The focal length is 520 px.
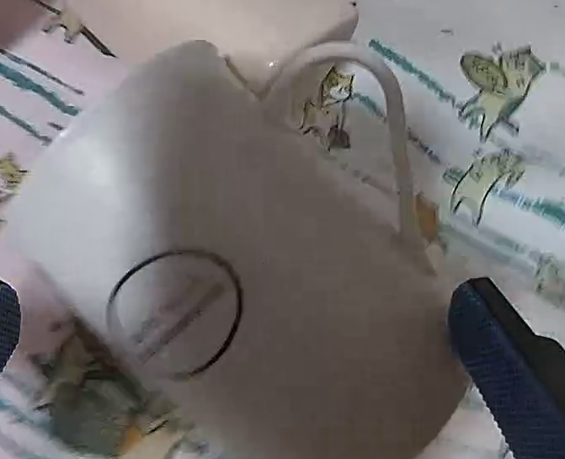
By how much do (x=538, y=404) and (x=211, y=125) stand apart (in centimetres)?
8.8

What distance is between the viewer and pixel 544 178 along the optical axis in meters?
0.264

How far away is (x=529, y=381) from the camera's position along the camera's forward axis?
8.1 centimetres

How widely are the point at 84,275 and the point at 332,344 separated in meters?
0.057

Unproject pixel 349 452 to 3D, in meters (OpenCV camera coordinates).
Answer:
(0.017, 0.055, 0.117)

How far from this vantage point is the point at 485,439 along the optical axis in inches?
7.72

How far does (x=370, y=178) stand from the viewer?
25.1 centimetres

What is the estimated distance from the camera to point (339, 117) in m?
0.257

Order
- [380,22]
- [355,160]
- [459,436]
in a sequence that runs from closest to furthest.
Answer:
[459,436] → [380,22] → [355,160]

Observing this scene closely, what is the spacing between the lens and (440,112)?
251 millimetres

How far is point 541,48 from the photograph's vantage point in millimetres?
207

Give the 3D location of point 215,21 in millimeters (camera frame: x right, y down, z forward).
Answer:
(-22, -68, 158)

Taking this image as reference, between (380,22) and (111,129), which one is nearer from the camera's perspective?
(111,129)

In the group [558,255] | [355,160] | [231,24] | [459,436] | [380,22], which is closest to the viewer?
[231,24]

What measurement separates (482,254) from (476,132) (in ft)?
0.204

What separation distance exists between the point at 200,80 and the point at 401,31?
0.144 m

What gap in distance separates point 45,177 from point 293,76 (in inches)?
3.37

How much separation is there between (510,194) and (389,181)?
0.259ft

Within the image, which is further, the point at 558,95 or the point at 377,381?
the point at 558,95

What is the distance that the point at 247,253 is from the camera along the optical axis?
110 millimetres

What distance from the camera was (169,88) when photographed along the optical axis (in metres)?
0.110

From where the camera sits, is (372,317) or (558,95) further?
(558,95)

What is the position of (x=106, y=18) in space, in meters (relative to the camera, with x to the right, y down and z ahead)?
(-0.069, -0.082, 0.183)
